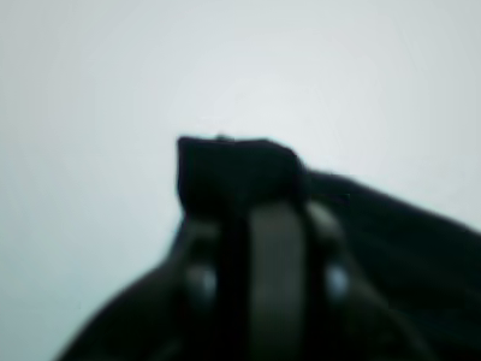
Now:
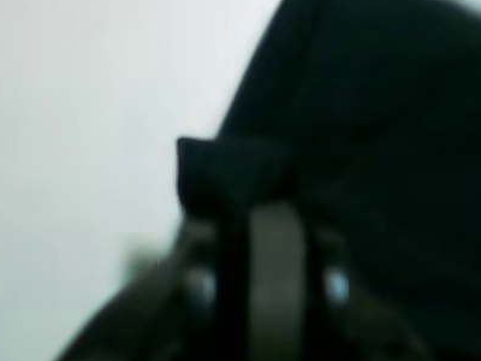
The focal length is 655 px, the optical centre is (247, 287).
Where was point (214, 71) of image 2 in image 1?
[47, 320]
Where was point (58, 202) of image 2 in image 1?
out of view
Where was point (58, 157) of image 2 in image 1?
out of view
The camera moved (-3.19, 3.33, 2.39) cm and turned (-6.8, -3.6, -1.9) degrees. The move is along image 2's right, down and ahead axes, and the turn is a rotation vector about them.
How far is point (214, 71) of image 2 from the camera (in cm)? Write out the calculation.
Match in image 1: (47, 320)
Lens distortion: small
With the camera's turn undone = (47, 320) rotated by (6.8, 3.6, 1.9) degrees = (91, 236)
Parallax in y = 236 - 71 = 165 px
Pixels from centre = 236 - 287 = -51 px
Depth = (focal length * move down - pixels from centre * move ahead) / parallax = (655 * 3.33 - (-51) * 2.39) / 165 = (2181.15 - (-121.89)) / 165 = 2303.04 / 165 = 14.0 cm
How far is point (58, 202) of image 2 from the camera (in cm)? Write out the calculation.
Match in image 1: out of view, so can't triangulate
Estimated depth ≈ 13.5 cm
